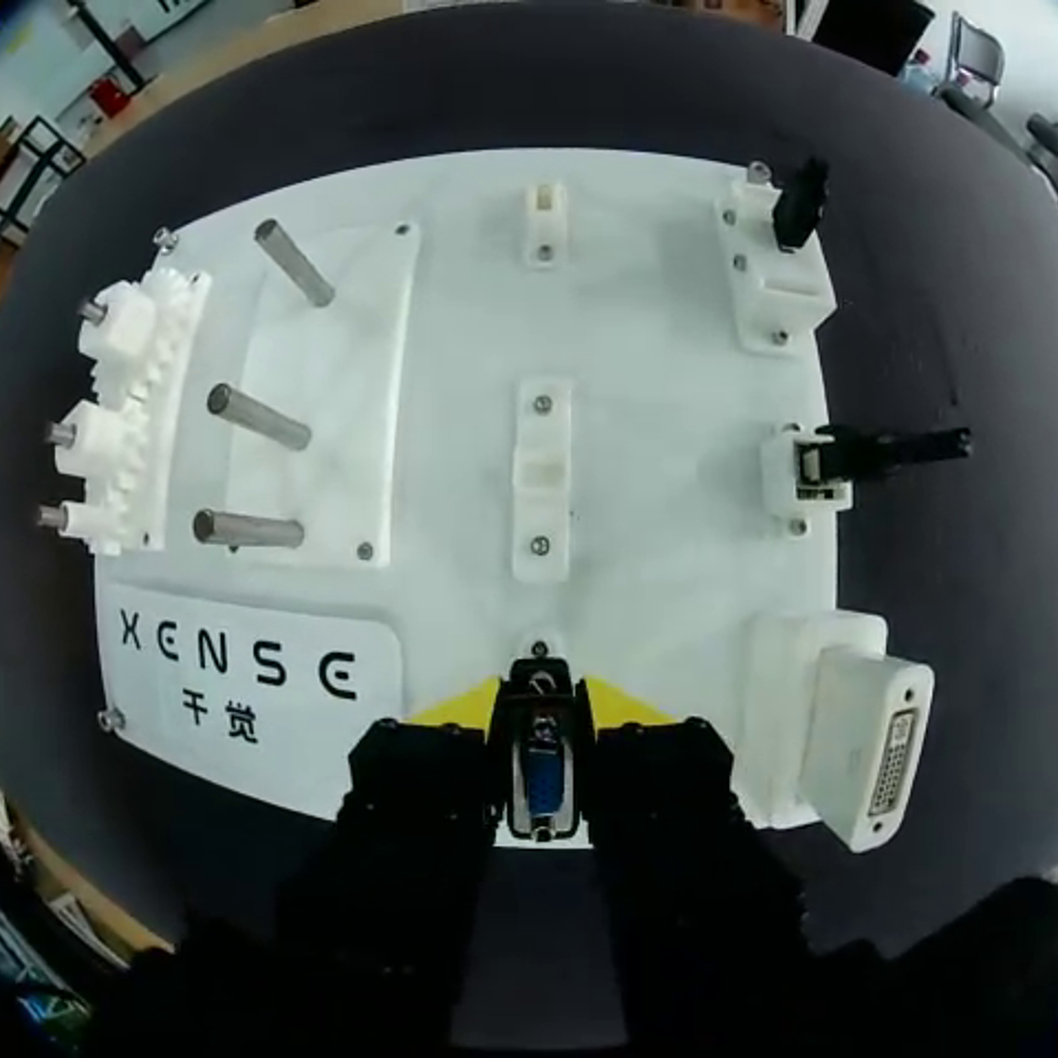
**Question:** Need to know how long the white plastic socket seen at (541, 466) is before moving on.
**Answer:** Approx. 5.9 centimetres

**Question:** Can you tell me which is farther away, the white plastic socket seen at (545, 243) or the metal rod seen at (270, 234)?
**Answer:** The white plastic socket

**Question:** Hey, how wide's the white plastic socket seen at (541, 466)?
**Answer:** Approx. 1.6 centimetres

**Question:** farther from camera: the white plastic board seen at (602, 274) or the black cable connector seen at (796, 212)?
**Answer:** The white plastic board

